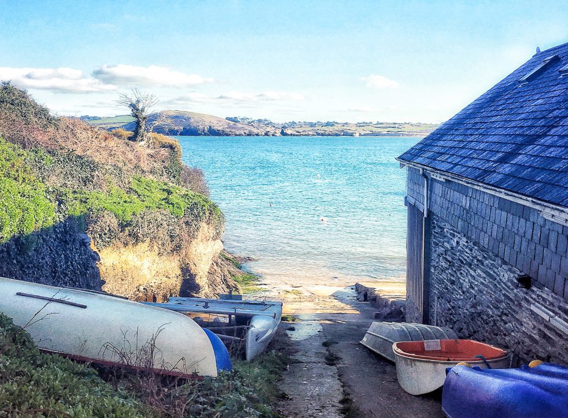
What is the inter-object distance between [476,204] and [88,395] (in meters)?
6.73

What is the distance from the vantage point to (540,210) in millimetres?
6098

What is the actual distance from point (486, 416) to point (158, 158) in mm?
19359

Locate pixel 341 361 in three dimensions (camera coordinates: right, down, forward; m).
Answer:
(1.13, 2.97, 9.64)

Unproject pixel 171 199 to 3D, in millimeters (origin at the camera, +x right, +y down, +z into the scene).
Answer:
(-4033, -329, 17797)

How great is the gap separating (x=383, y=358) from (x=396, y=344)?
4.73ft

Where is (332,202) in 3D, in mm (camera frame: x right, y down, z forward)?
(4547, -598, 46438)

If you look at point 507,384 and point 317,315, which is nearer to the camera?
point 507,384

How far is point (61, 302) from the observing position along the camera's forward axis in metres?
7.19

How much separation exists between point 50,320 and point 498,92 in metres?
11.0

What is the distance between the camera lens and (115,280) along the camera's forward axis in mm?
13492

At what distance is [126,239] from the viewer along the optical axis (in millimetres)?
14211

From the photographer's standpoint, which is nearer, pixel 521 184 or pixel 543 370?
pixel 543 370

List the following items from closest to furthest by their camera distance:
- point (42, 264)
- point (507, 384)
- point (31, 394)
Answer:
point (31, 394) < point (507, 384) < point (42, 264)

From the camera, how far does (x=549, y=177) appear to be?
20.5 ft

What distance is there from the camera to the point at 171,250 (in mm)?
16266

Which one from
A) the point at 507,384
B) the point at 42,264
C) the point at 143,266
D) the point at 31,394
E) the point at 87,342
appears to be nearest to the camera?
the point at 31,394

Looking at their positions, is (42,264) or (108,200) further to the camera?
(108,200)

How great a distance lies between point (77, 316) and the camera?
6.93 m

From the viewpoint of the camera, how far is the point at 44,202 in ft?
40.1

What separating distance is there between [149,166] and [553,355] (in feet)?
58.1

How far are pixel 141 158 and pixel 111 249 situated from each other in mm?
7953

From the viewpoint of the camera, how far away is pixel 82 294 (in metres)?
7.73
